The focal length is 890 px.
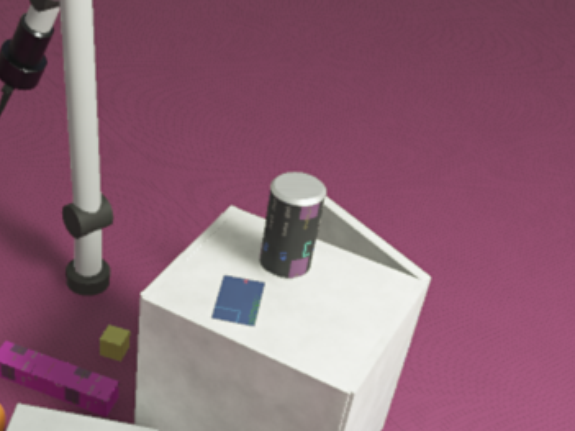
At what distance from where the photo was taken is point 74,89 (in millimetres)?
1299

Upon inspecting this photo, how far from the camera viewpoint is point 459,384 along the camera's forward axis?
146.0 cm

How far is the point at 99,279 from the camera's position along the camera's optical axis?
4.886ft

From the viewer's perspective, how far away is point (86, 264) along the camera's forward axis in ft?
4.84

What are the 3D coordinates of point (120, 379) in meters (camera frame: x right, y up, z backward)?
(-0.256, -0.254, -1.357)

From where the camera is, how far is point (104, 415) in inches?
50.77

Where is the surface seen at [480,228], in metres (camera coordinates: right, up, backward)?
(0.362, -0.028, -1.814)

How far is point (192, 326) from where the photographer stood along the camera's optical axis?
3.481 feet

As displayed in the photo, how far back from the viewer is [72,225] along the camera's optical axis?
1424mm

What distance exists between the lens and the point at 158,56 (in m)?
2.25

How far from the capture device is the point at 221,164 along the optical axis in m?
1.89
